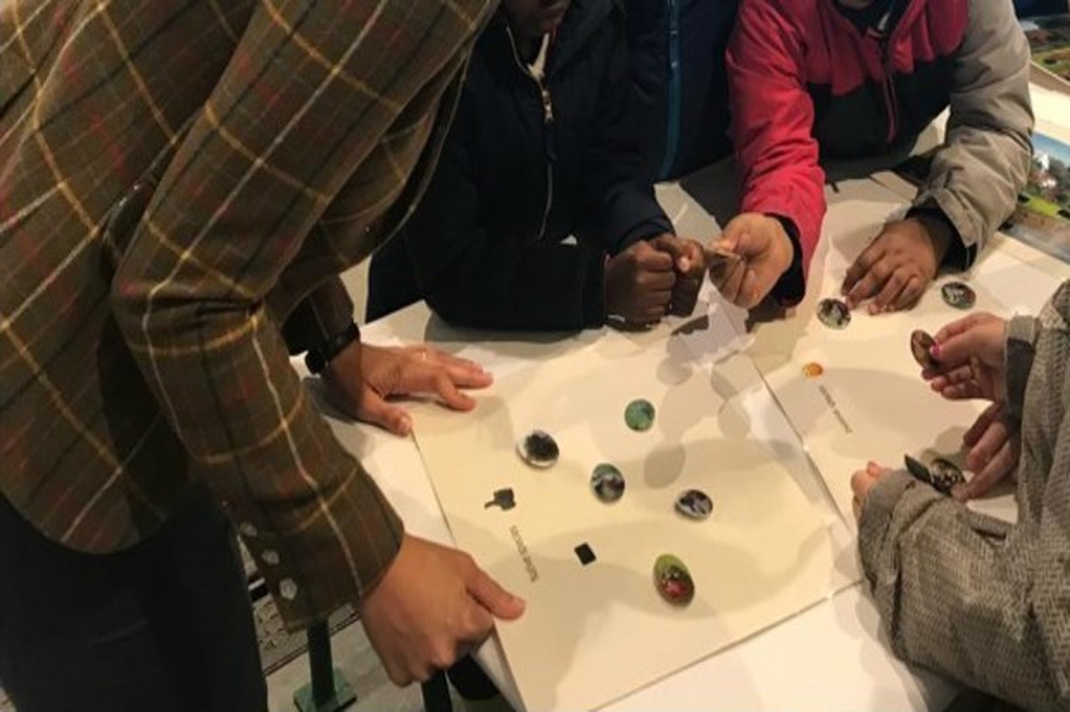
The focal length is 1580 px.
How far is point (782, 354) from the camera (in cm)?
189.5
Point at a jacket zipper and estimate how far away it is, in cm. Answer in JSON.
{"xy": [544, 121], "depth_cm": 197.5}
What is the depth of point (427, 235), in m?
1.943
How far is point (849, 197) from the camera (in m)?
2.172
